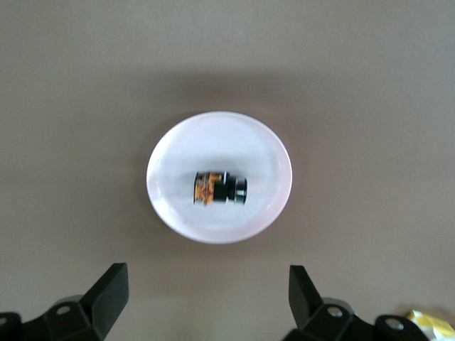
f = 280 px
**Question:** The plate at 217,141: how far above or below the gripper axis, as the wrist camera sees it in centimetres? Count up as positive.
**Answer:** 7.6

**Question:** How far forward is the plate at 217,141, measured from the fingertips along where the gripper points in centimetres?
**Answer:** 19.1

